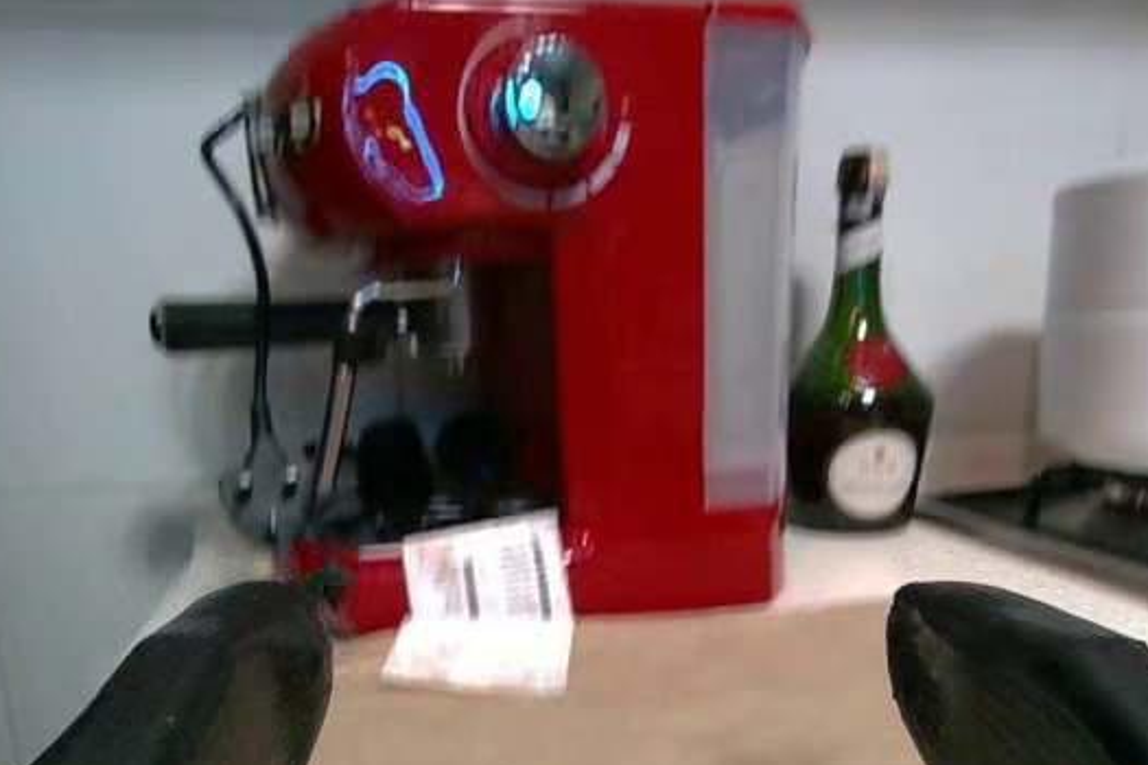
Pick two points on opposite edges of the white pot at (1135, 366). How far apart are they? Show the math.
Actual size ≈ 16.1 cm
Opposite edges: (1135, 173), (1135, 471)
Size in the image = 471 - 173 = 298 px
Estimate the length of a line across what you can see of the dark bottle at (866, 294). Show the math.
Actual size ≈ 23.5 cm
Opposite edges: (855, 530), (874, 148)
Size in the image = √((874 - 855)² + (530 - 148)²) = 382 px
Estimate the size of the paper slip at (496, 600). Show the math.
Actual size ≈ 7.2 cm
Opposite edges: (410, 597), (570, 604)
Size in the image = √((570 - 410)² + (604 - 597)²) = 160 px
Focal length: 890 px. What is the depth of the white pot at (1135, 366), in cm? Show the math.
Distance from the camera = focal length · actual size / size in the image = 890 · 16.1 / 298 = 48.1 cm
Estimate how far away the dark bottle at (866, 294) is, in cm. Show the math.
Distance from the camera = focal length · actual size / size in the image = 890 · 23.5 / 382 = 54.8 cm
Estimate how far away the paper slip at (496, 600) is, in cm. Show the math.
Distance from the camera = focal length · actual size / size in the image = 890 · 7.2 / 160 = 40.0 cm
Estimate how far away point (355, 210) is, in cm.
38.0
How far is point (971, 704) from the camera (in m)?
0.083
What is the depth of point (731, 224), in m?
0.398
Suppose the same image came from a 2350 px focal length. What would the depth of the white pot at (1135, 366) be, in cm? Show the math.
Distance from the camera = focal length · actual size / size in the image = 2350 · 16.1 / 298 = 127.0 cm
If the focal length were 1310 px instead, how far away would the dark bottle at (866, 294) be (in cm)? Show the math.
Distance from the camera = focal length · actual size / size in the image = 1310 · 23.5 / 382 = 80.6 cm
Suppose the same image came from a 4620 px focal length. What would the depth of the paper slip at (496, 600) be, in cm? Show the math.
Distance from the camera = focal length · actual size / size in the image = 4620 · 7.2 / 160 = 207.9 cm
